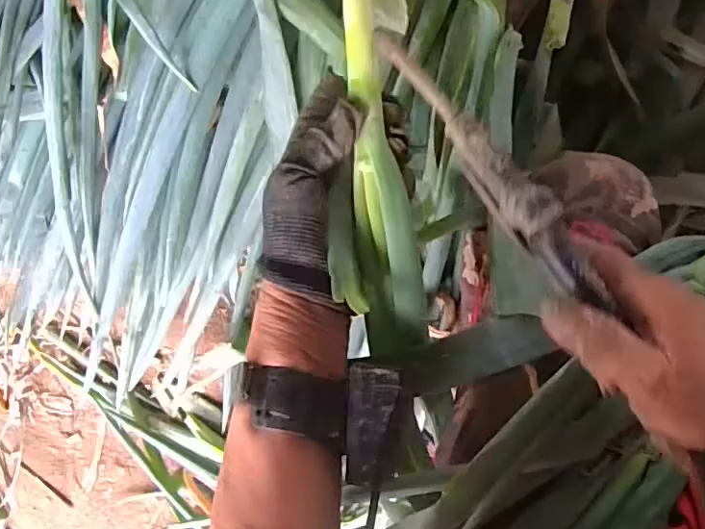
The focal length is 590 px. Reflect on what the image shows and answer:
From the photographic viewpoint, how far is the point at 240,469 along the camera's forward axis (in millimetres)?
315

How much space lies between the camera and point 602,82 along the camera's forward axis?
2.088ft

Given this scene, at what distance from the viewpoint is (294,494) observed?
0.306 m

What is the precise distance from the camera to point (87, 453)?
2.847 ft

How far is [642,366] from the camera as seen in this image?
8.75 inches

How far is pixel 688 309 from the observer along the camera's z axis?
230 millimetres

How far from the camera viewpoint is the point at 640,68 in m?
0.607
